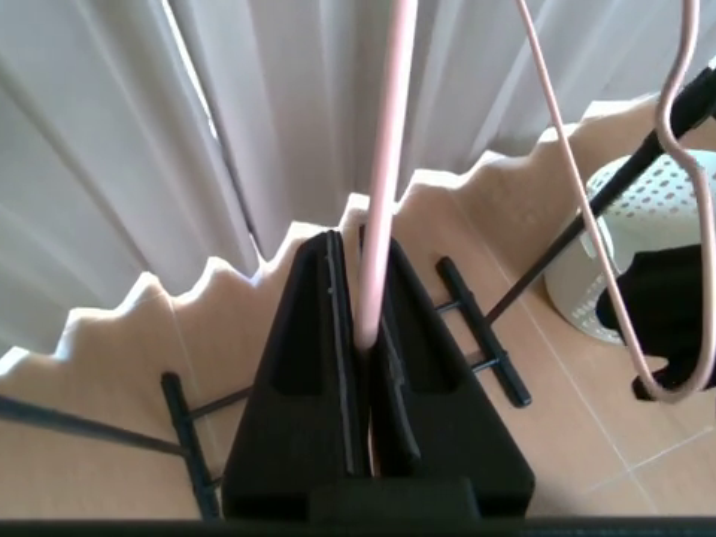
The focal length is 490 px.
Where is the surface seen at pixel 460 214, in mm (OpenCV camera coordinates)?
(282, -153, 1392)

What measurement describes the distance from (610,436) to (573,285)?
1.179 ft

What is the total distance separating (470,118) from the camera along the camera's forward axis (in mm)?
1193

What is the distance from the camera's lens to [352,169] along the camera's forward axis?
1.184 meters

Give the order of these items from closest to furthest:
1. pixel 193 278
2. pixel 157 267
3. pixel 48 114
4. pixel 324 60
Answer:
pixel 48 114
pixel 324 60
pixel 157 267
pixel 193 278

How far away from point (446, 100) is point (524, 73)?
19.8 cm

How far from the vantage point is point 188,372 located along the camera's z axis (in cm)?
118.0

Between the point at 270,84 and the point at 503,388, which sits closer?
the point at 270,84

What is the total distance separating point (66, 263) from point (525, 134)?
1.195m

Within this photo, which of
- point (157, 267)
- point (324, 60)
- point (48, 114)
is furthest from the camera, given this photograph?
point (157, 267)

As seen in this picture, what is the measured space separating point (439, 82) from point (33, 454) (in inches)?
49.91

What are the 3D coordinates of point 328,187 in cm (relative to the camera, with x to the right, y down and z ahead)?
(-6.8, -18.8, 112.5)

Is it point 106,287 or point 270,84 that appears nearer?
point 270,84

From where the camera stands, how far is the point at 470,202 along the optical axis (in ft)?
4.627

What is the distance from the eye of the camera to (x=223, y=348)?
1.209 meters

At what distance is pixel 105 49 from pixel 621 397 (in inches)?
49.82

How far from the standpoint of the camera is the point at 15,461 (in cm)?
108.1

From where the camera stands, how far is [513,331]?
1.256 m

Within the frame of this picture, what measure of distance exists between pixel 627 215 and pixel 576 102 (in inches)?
12.92

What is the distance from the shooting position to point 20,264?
89.4 centimetres

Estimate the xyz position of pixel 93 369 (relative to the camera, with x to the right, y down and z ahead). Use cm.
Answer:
(-67.1, 25.6, 117.4)

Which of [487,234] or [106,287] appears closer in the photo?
[106,287]

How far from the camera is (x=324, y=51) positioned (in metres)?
0.756
